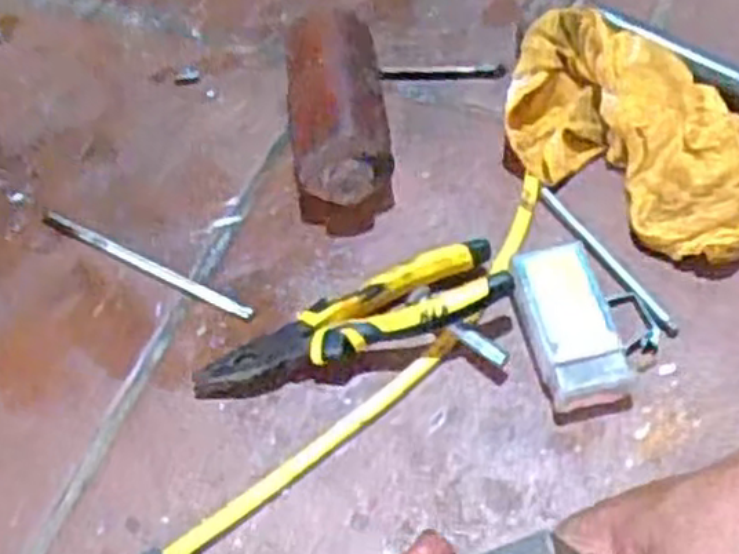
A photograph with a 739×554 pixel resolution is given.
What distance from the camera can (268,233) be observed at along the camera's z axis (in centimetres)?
59.8

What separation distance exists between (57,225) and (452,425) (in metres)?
0.270

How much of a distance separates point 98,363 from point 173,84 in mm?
209

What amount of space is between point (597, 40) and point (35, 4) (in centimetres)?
40.2

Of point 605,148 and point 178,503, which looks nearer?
point 178,503

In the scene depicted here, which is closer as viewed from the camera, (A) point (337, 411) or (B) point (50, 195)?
(A) point (337, 411)

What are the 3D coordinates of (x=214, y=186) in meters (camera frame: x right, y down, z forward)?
(-0.097, -0.057, 0.629)

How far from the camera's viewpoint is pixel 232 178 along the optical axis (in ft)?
2.062

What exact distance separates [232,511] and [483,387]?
14.6 cm

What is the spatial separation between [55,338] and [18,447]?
6.7 centimetres

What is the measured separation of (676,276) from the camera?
1.858 ft

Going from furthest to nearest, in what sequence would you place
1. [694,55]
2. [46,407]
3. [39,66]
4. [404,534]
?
[39,66] > [694,55] > [46,407] > [404,534]

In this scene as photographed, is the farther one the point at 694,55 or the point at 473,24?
the point at 473,24

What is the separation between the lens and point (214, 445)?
52.8 centimetres

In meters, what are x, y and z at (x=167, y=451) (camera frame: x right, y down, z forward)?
(-0.106, 0.092, 0.530)

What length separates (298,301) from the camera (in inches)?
22.39

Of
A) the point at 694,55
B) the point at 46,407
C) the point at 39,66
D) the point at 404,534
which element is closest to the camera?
the point at 404,534

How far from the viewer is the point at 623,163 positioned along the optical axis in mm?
599

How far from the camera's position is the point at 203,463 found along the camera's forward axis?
522mm

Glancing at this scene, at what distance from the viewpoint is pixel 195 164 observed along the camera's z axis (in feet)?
2.095

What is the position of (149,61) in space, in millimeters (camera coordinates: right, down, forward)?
(-150, -148, 689)

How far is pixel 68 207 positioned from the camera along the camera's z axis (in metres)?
0.615

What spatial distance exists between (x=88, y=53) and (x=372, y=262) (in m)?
0.271
